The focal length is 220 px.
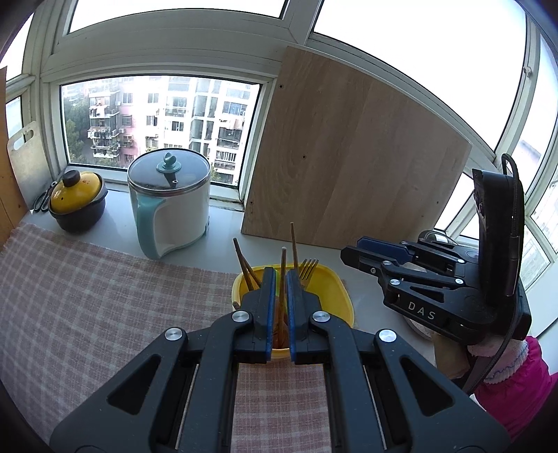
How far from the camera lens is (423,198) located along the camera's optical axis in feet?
1.573

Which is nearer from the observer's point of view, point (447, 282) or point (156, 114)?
point (447, 282)

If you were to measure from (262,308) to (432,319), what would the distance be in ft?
0.337

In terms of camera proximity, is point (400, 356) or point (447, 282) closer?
point (400, 356)

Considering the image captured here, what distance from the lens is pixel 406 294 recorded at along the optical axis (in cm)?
11.0

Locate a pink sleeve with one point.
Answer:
(513, 383)

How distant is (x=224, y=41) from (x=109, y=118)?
1.266ft

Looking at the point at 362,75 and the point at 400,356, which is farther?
the point at 362,75

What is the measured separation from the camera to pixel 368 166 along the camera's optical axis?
1.401 feet

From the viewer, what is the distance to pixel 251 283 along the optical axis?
252mm

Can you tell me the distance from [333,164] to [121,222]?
19.60 inches

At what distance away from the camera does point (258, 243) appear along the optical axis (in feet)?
1.610

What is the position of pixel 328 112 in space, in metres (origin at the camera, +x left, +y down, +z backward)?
(-0.092, -0.203, -0.363)

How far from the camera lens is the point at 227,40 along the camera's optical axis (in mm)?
288

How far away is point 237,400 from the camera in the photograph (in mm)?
230

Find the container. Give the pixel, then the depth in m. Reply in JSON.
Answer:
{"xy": [328, 282], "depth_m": 0.294}

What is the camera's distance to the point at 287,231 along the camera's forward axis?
19.81 inches

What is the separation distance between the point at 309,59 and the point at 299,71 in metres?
0.031

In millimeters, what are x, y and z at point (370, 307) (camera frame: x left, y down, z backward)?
(-202, 195, -422)
